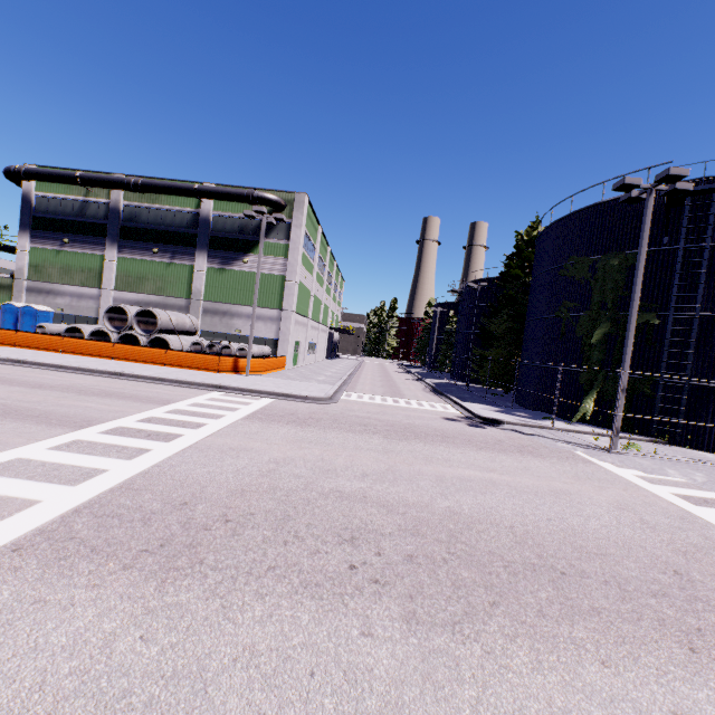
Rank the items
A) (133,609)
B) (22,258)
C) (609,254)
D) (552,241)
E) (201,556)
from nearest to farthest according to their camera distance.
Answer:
(133,609) < (201,556) < (609,254) < (552,241) < (22,258)

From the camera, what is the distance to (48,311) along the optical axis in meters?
30.8

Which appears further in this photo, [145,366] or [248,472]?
[145,366]

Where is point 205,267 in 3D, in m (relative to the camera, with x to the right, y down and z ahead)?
(-13.14, -7.75, 30.81)

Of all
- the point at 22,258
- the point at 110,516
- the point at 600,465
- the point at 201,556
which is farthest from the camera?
the point at 22,258

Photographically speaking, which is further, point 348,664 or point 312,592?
point 312,592

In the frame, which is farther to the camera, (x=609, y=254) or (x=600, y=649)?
(x=609, y=254)

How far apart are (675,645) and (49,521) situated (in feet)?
26.5

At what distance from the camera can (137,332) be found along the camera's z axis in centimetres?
2480

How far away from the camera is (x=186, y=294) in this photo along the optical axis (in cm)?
3114

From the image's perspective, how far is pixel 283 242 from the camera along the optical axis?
30.7 m

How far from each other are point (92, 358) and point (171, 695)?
24121 mm

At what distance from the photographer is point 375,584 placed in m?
4.51

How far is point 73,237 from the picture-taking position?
31.4 m

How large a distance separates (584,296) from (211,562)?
21.9 metres

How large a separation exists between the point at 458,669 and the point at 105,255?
3788 cm

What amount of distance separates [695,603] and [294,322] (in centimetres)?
2922

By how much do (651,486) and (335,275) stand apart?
51.8 meters

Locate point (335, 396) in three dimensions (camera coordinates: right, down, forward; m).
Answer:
(-1.19, 2.11, 19.56)

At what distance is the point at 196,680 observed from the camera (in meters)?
3.01

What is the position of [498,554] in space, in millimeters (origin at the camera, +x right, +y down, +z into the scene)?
(2199, 3068, 5562)

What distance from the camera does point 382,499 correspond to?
7.06m

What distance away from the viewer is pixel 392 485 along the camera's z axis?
788 cm
